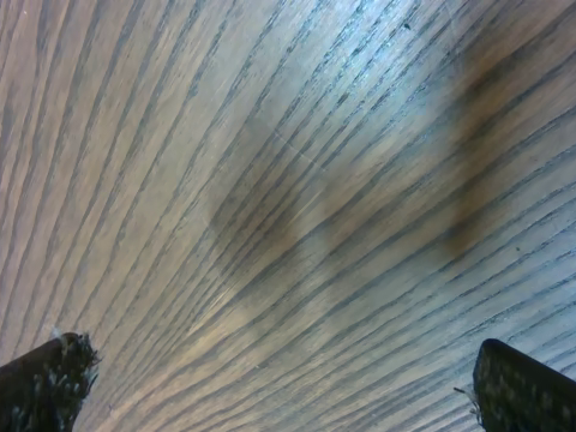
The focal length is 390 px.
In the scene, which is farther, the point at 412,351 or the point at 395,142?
the point at 412,351

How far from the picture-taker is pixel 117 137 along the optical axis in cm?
14.6

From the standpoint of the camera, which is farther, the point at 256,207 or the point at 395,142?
the point at 256,207

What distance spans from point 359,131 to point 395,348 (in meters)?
0.078

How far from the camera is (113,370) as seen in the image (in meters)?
0.202

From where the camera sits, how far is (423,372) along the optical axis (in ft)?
0.454

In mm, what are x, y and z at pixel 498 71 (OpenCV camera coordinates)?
(53, -37, 98)

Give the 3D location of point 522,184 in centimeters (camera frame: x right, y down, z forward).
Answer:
(6.4, -0.9, 10.5)

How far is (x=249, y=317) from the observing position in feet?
0.513

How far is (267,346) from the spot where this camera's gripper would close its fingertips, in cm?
6.7

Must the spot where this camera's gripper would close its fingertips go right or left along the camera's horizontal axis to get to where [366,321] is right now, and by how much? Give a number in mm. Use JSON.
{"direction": "right", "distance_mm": 28}

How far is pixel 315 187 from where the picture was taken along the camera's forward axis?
0.126m

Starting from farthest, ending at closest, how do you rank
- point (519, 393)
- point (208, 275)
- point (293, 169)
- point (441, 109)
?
point (208, 275), point (293, 169), point (441, 109), point (519, 393)

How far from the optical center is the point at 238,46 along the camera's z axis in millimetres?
118

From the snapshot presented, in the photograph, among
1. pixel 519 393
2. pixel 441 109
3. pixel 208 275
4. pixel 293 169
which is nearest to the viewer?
pixel 519 393

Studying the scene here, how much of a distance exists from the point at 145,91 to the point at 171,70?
0.013 metres

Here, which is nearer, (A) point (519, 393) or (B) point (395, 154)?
(A) point (519, 393)

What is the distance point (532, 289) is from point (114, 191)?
0.152m

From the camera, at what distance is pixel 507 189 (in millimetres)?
107

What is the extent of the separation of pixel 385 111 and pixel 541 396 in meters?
0.077

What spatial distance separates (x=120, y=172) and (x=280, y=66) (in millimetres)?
77

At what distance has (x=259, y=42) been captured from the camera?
0.379 ft

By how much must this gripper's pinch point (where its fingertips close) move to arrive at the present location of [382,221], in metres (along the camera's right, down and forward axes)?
(0.030, -0.033, 0.028)

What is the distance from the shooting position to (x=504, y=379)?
8.3cm

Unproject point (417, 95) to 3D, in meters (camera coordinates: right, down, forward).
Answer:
(0.035, -0.033, 0.106)

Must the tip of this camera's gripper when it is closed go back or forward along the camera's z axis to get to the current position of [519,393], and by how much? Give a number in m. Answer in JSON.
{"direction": "back", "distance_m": 0.017}
